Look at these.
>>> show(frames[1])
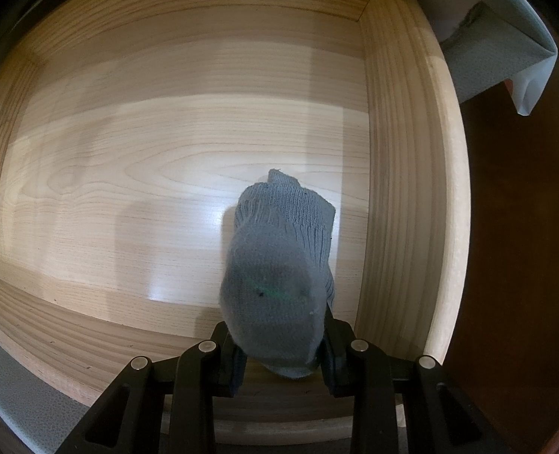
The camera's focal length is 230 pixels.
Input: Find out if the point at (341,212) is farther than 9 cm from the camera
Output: Yes.
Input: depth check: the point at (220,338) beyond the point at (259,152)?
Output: No.
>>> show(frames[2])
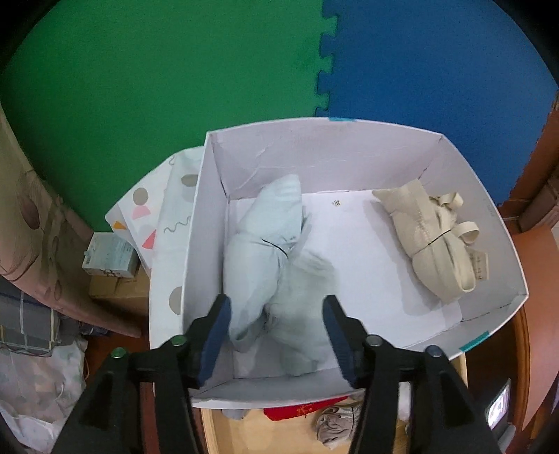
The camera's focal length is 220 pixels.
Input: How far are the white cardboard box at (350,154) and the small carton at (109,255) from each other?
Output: Approximately 60.3 cm.
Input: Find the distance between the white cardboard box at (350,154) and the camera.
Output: Approximately 22.5 cm.
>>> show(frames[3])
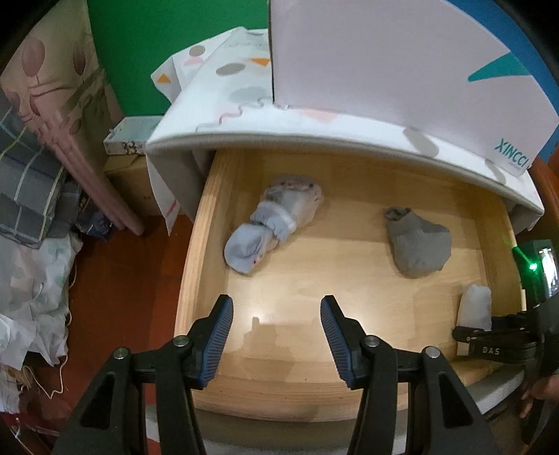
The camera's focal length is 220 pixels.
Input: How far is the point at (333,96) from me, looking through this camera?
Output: Approximately 11.5 cm.
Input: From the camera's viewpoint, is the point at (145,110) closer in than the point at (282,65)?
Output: No.
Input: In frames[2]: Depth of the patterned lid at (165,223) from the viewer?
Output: Approximately 25.7 cm.
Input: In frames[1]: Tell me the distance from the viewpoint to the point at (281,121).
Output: Approximately 16.5 cm.
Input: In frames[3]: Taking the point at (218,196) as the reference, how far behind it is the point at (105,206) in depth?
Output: Approximately 25.5 cm.
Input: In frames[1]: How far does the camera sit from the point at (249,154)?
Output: Approximately 16.2 cm.
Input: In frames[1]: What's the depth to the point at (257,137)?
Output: Approximately 16.3 cm.
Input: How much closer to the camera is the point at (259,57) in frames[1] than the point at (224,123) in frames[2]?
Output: 17.3 cm.
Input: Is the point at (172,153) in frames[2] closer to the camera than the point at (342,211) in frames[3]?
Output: No.
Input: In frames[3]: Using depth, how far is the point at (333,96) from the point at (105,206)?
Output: Approximately 59.4 cm.
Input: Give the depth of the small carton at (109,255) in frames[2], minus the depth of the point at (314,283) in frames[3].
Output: 23.3 cm.
